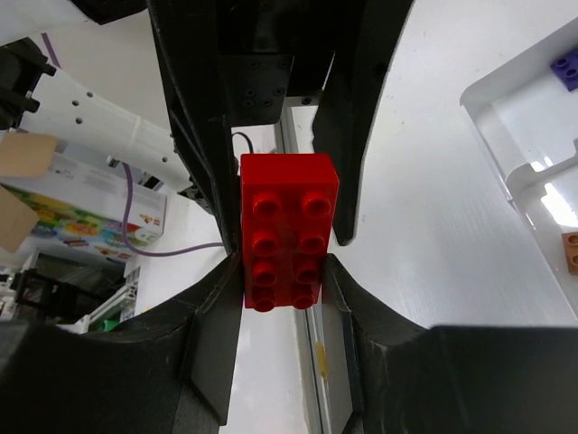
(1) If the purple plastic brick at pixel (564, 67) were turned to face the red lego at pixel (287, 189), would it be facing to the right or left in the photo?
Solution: left
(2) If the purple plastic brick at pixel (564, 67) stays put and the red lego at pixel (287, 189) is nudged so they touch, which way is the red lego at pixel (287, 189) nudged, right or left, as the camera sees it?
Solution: right
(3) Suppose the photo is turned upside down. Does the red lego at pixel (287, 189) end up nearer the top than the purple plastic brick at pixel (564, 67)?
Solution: yes
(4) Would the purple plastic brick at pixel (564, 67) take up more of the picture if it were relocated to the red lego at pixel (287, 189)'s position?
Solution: yes
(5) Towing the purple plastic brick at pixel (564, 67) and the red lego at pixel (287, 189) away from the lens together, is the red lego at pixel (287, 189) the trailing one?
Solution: yes
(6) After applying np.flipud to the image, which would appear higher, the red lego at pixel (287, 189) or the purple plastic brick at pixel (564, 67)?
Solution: the red lego
